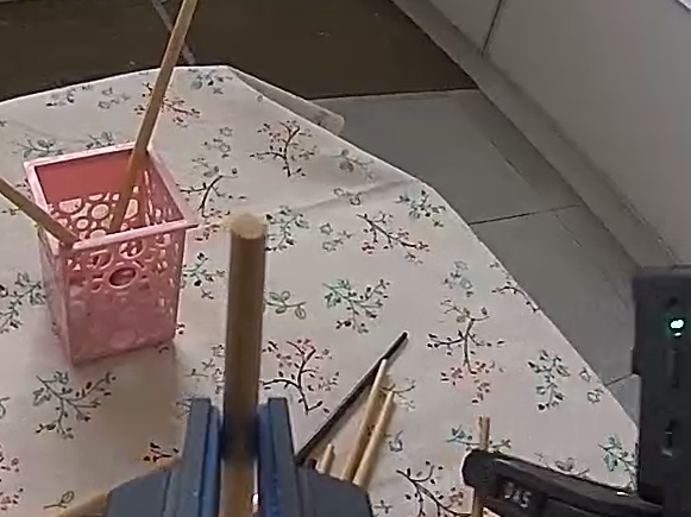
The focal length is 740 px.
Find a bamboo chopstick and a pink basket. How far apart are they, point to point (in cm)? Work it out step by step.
Bamboo chopstick: pixel (161, 83), depth ≈ 41.3 cm
Pink basket: pixel (114, 282), depth ≈ 39.4 cm
Gap across the image ≈ 11.5 cm
Depth gap = 41.3 - 39.4 = 1.9 cm
Total distance = sqrt(gap across the image^2 + depth gap^2) = sqrt(11.5^2 + 1.9^2) = 11.7 cm
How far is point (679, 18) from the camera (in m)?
0.787
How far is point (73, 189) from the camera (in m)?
0.419
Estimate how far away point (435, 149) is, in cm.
111.0
